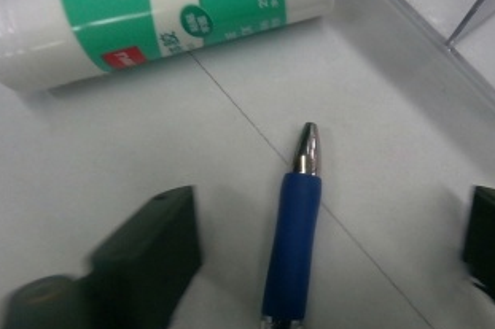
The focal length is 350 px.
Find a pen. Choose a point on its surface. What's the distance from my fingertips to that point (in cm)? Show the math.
Where the fingertips would meet: at (327, 205), depth: about 11.2 cm
Pen: at (285, 296), depth: about 9.0 cm
Forward = object depth - fingertip depth = 9.0 - 11.2 = -2.2 cm
Right of the fingertips: about -1.3 cm
Down from the fingertips: about 2.2 cm
Distance = sqrt(forward^2 + right^2 + down^2) = sqrt((-2.2)^2 + (-1.3)^2 + 2.2^2) = 3.4 cm
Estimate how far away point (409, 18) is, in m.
0.114
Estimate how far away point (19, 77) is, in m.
0.095
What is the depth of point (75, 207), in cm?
10.5
